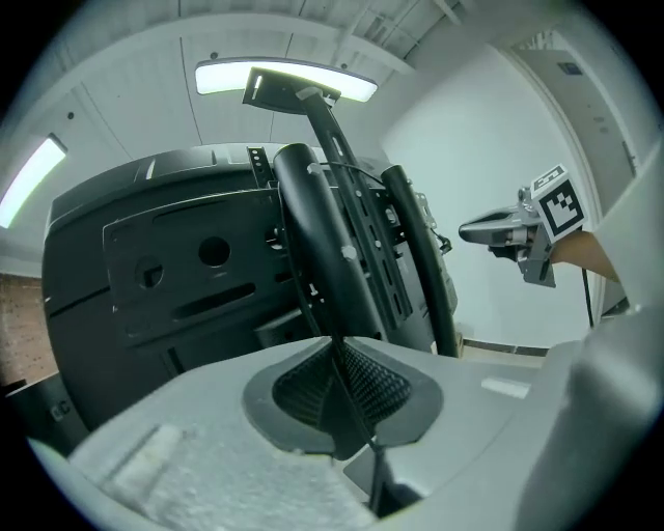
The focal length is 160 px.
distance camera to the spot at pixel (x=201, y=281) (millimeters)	117
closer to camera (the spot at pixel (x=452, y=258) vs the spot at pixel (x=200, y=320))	spot at pixel (x=200, y=320)
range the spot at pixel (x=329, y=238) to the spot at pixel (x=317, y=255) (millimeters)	20
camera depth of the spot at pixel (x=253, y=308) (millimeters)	143
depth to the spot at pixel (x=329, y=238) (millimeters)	144
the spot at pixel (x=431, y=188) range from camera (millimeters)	1191
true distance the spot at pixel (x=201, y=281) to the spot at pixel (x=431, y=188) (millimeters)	1608
